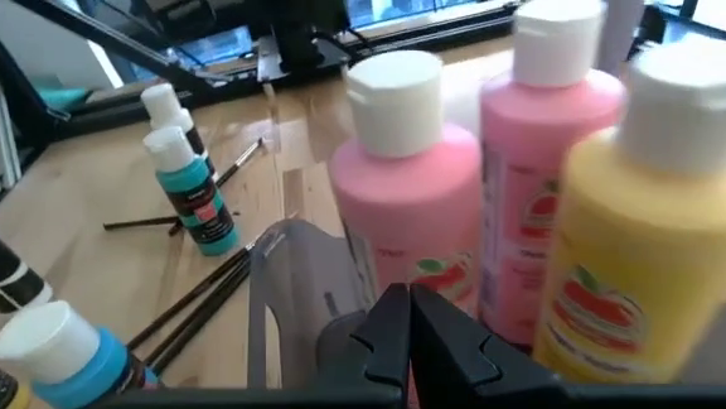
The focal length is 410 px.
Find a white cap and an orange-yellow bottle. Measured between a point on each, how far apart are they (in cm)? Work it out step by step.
White cap: pixel (393, 81), depth ≈ 11.0 cm
Orange-yellow bottle: pixel (664, 213), depth ≈ 9.5 cm
Difference across the image ≈ 7.3 cm
Depth difference = 11.0 - 9.5 = 1.5 cm
Total distance = √(difference across the image² + depth difference²) = √(7.3² + 1.5²) = 7.5 cm
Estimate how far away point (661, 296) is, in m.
0.107
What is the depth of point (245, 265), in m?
0.308
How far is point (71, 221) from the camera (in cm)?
39.6
